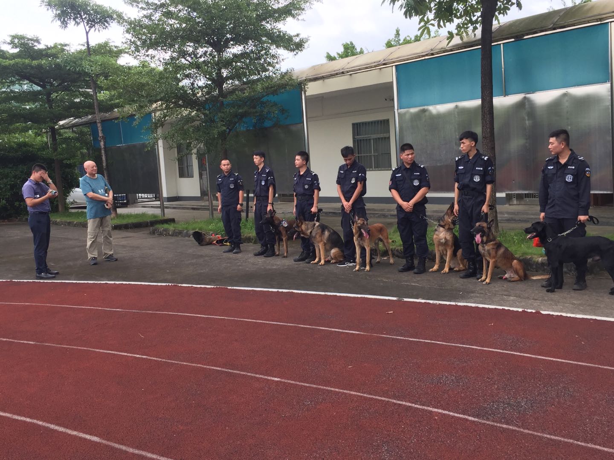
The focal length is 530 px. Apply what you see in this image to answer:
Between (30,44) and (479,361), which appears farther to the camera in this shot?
(30,44)

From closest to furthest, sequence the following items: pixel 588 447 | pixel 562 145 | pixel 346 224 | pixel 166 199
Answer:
pixel 588 447 < pixel 562 145 < pixel 346 224 < pixel 166 199

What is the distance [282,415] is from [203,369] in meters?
1.15

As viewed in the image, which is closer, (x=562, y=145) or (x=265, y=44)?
(x=562, y=145)

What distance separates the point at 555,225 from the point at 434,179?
5779 millimetres

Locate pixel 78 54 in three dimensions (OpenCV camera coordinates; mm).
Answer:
(-6932, -5327, 16172)

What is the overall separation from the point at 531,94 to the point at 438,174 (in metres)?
2.64

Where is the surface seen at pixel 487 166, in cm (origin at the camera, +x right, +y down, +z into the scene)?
(243, -86, 718)

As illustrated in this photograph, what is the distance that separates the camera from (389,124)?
688 inches

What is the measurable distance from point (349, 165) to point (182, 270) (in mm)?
3371

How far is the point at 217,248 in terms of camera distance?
1121 centimetres

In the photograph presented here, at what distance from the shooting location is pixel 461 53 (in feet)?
37.9

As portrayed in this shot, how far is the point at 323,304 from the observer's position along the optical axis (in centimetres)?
647

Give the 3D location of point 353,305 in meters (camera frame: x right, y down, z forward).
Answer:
(0.56, 0.90, 6.37)

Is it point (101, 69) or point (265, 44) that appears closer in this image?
point (265, 44)

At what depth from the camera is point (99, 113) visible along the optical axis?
16.8 metres

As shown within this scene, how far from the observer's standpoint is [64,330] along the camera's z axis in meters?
5.92

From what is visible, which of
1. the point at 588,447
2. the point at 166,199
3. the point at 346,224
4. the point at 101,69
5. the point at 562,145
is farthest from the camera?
the point at 166,199

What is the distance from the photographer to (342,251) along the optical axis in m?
8.96

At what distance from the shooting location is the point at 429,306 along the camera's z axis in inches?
243

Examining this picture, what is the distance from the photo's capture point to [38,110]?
672 inches

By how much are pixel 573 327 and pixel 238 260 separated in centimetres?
602

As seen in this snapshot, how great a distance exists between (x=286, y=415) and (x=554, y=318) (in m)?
3.27
